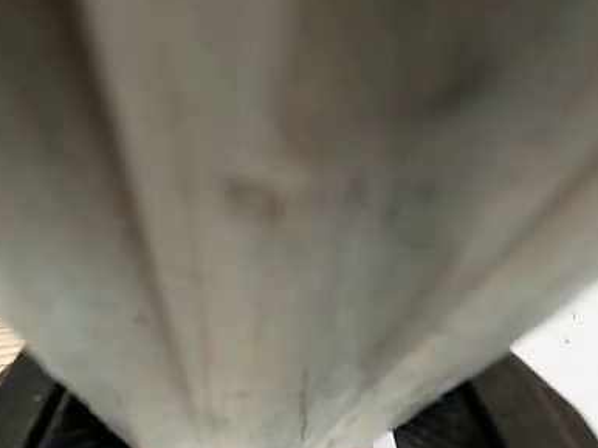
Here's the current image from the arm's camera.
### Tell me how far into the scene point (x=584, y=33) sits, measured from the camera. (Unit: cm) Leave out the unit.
4.4

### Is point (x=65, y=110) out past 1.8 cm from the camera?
Yes

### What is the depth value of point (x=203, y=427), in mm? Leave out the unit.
70

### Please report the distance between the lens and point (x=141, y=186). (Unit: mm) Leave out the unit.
46

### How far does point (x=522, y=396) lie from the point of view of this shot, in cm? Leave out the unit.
6.6

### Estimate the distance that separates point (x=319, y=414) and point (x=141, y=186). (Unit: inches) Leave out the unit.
1.8

